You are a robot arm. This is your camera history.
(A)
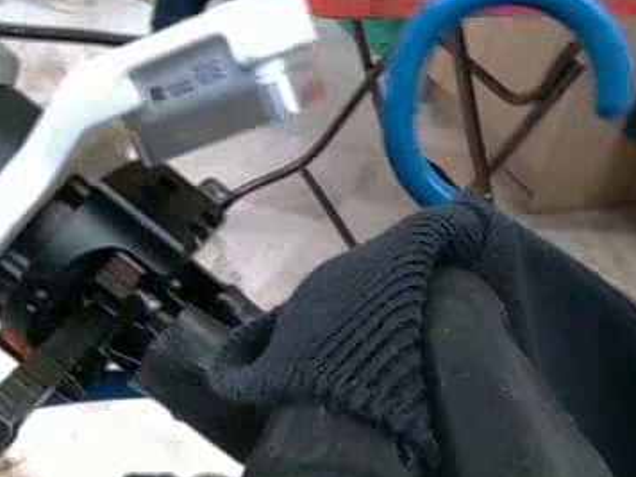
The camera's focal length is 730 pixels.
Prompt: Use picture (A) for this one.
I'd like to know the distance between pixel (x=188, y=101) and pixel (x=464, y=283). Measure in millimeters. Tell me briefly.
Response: Approximately 98mm.

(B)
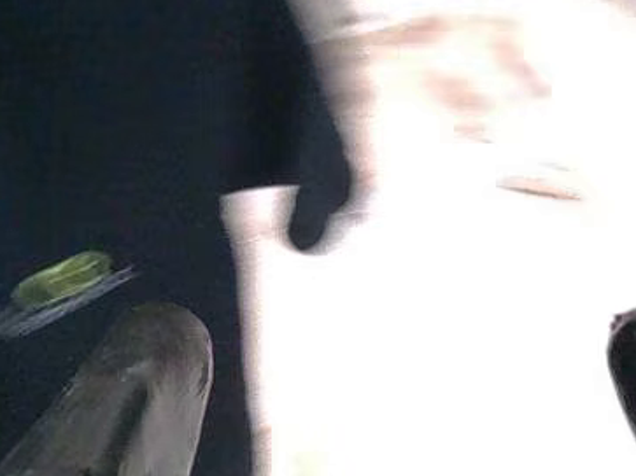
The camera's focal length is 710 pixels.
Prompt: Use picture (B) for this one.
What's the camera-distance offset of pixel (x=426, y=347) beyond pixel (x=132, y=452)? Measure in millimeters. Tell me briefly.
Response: 791mm.

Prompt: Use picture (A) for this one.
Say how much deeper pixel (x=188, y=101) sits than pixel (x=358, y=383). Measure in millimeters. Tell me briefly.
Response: Roughly 98mm farther from the camera.

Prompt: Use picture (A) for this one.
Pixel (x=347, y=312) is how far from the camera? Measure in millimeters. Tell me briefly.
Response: About 71mm.

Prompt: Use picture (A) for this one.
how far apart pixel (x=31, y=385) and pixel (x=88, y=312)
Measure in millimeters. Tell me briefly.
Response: They're about 22mm apart.

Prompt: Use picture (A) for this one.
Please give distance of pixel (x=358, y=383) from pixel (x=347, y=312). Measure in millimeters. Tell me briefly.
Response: About 10mm apart.

